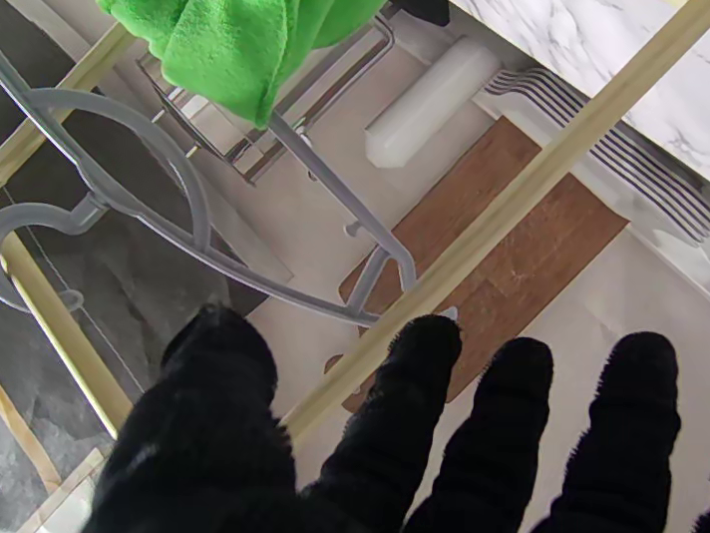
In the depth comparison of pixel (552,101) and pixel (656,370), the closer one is pixel (656,370).
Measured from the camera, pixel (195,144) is sixty-six centimetres away.
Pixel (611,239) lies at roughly forty-seven centimetres from the camera.
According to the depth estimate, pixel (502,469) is eleven centimetres from the camera.
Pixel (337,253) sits fifty-six centimetres from the camera.
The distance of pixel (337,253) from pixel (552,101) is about twenty-six centimetres.
